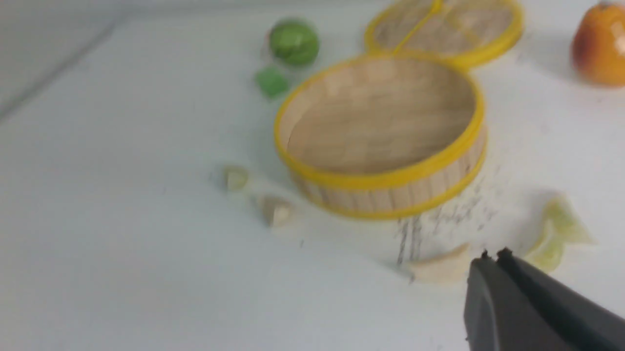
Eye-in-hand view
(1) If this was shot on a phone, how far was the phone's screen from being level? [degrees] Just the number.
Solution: 47
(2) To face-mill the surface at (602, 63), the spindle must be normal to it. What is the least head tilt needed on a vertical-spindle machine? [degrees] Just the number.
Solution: 89
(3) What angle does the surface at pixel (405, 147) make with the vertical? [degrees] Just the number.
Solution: 87
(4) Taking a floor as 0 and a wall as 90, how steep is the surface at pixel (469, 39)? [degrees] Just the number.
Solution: 13
